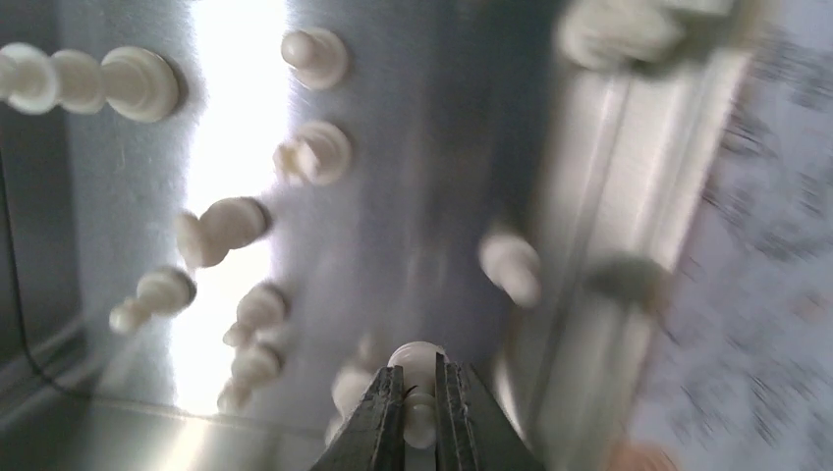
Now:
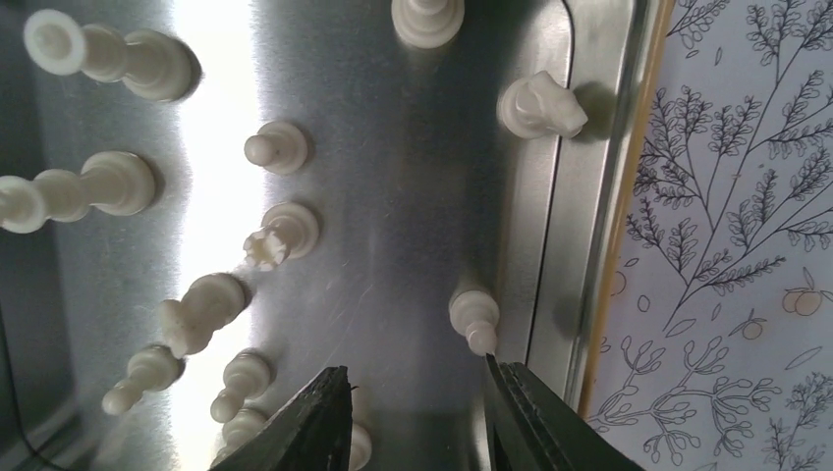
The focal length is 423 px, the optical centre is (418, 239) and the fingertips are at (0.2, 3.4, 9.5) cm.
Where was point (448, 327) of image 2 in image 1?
[477, 273]
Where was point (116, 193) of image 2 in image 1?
[136, 92]
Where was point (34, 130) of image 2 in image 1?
[51, 19]
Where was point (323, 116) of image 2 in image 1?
[366, 27]
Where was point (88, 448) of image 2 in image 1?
[93, 370]
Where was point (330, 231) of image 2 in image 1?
[363, 158]
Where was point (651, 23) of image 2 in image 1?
out of view
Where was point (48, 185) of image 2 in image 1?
[64, 66]
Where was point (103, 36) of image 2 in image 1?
out of view
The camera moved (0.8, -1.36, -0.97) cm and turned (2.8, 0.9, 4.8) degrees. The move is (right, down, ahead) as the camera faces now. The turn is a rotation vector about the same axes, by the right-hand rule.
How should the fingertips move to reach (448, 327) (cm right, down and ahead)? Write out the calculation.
Match in image 1: (477, 273)
Lens distortion: small
Without the rotation = (477, 273) rotated by (-2.8, -0.9, -4.8) degrees = (474, 289)
Disparity in y = 289 - 327 = -38 px
Pixels from centre = 289 - 239 = 50 px
Depth = (focal length × move down - pixels from centre × move ahead) / disparity = (423 × (-1.36) - 50 × (-0.97)) / (-38) = (-575.28 - (-48.5)) / (-38) = -526.78 / (-38) = 13.9 cm
Right of the camera = (x - centre x) × depth / focal length = (448 - 418) × 13.9 / 423 = 1.0 cm
Down from the camera = (y - centre y) × depth / focal length = (327 - 239) × 13.9 / 423 = 2.9 cm
Offset = (right, down, depth) - fingertips = (1.0, 2.9, 13.9) - (0.2, 3.4, 9.5) = (0.8, -0.5, 4.4) cm
Is that point where the fingertips would close? no
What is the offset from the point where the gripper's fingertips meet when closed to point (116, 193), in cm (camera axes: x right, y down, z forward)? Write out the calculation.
Match in image 1: (136, 92)
Lens distortion: small
Without the rotation = (136, 92) rotated by (-2.8, -0.9, -4.8) degrees = (120, 137)
Disparity in y = 137 - 193 = -56 px
Pixels from centre = 137 - 239 = -102 px
Depth = (focal length × move down - pixels from centre × move ahead) / disparity = (423 × (-1.36) - (-102) × (-0.97)) / (-56) = (-575.28 - 98.94) / (-56) = -674.22 / (-56) = 12.0 cm
Right of the camera = (x - centre x) × depth / focal length = (116 - 418) × 12.0 / 423 = -8.6 cm
Down from the camera = (y - centre y) × depth / focal length = (193 - 239) × 12.0 / 423 = -1.3 cm
Offset = (right, down, depth) - fingertips = (-8.6, -1.3, 12.0) - (0.2, 3.4, 9.5) = (-8.8, -4.7, 2.5) cm
Is that point where the fingertips would close? no
